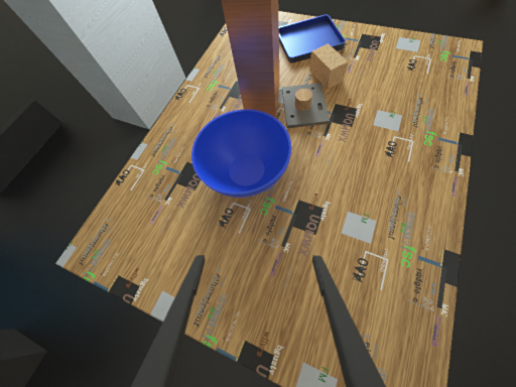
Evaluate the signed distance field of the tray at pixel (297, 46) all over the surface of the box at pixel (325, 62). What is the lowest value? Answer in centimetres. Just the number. 2.7
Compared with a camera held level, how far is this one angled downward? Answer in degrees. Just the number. 65
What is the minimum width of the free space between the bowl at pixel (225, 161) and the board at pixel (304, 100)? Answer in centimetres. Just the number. 5.9
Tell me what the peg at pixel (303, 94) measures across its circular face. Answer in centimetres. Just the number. 3.1
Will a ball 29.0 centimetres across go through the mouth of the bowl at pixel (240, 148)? No.
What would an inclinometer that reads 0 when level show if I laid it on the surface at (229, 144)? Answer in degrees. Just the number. 48
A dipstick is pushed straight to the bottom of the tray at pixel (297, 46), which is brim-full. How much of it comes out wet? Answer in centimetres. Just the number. 1.3
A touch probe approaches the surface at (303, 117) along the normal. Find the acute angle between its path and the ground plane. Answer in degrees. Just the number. 90
